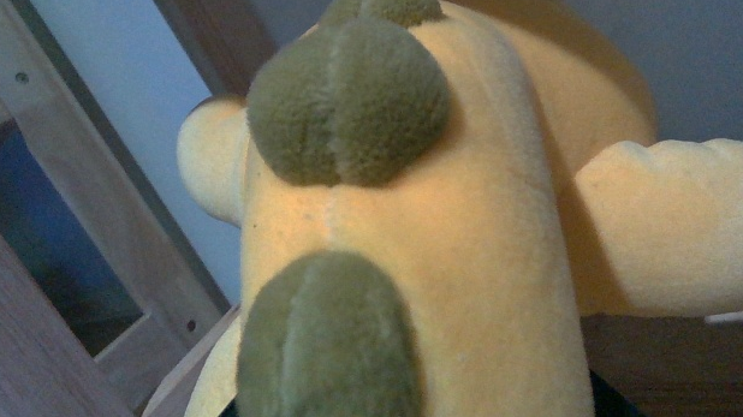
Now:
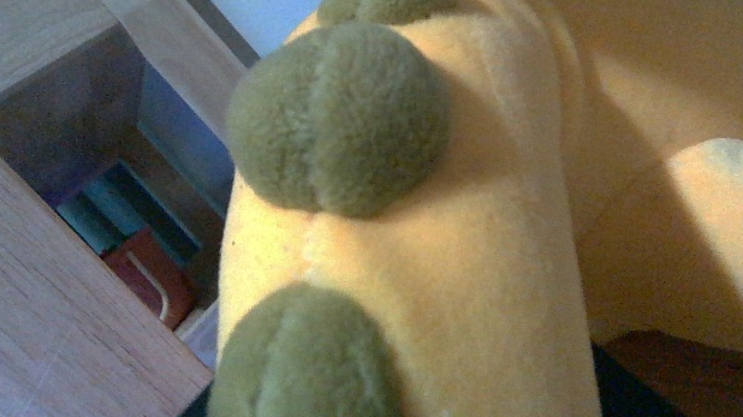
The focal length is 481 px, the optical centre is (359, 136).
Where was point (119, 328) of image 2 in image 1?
[92, 381]
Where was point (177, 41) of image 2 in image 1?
[66, 142]
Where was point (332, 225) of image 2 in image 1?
moved
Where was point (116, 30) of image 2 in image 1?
[5, 126]
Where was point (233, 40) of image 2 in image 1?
[119, 148]
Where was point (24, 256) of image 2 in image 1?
[37, 328]
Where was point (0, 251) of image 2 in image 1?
[22, 324]
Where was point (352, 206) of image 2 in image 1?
moved
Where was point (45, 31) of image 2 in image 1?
out of view
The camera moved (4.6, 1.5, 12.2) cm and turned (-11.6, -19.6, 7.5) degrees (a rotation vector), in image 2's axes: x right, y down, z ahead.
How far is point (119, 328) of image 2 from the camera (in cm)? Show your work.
Match in image 1: (92, 381)
Lens distortion: small
Without the rotation = (92, 381) rotated by (11.6, 19.6, -7.5) degrees = (312, 267)
Parallax in x = 312 - 119 = 193 px
Pixels from centre = 312 - 359 = -47 px
Depth = (focal length × move right - pixels from centre × move ahead) / parallax = (481 × 4.6 - (-47) × 12.2) / 193 = (2212.6 - (-573.4)) / 193 = 2786 / 193 = 14.4 cm
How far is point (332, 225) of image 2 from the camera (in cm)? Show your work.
Match in image 1: it moved, so can't triangulate
Depth ≈ 5.7 cm
